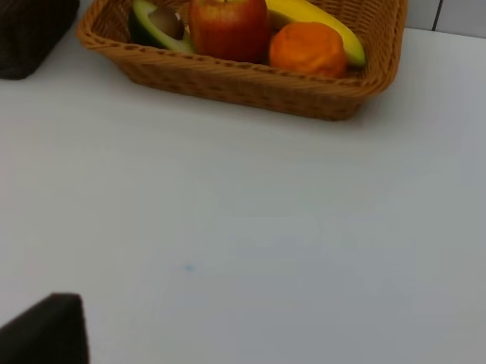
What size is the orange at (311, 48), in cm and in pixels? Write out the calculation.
True size ≈ 7.0 cm
Opposite edges: (271, 42), (345, 53)
Size in pixels = √((345 - 271)² + (53 - 42)²) = 75 px
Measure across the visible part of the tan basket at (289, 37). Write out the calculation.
True size ≈ 29.3 cm
Opposite edges: (92, 5), (399, 55)
Size in pixels = √((399 - 92)² + (55 - 5)²) = 311 px
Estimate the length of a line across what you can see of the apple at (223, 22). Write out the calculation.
True size ≈ 7.7 cm
Opposite edges: (189, 22), (269, 22)
Size in pixels = 269 - 189 = 80 px
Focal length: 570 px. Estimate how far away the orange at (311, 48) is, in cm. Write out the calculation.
Distance from the camera = focal length · true size / size in pixels = 570 · 7.0 / 75 = 53.2 cm
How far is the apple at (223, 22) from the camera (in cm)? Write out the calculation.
Distance from the camera = focal length · true size / size in pixels = 570 · 7.7 / 80 = 54.9 cm
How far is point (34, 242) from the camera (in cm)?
44.7
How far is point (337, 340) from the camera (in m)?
0.404
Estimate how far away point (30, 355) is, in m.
0.094
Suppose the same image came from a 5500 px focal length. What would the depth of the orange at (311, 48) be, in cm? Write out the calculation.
Distance from the camera = focal length · true size / size in pixels = 5500 · 7.0 / 75 = 513.3 cm
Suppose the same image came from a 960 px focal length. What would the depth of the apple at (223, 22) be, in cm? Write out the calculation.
Distance from the camera = focal length · true size / size in pixels = 960 · 7.7 / 80 = 92.4 cm
